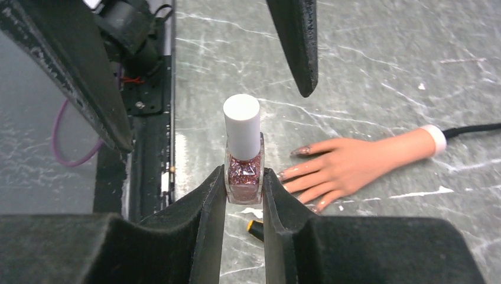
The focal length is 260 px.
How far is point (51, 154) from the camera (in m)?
0.423
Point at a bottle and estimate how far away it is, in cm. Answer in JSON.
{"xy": [244, 160], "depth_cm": 12.5}
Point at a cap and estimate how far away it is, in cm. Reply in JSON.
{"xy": [240, 106], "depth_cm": 10.7}
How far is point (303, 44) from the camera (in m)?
0.099
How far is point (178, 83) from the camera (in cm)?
46.0
